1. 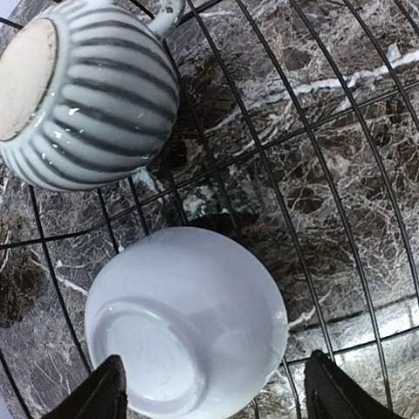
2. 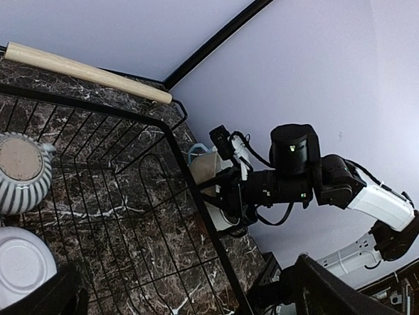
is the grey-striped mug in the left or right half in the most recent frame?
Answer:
Left.
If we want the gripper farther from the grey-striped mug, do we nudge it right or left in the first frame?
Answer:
Right.
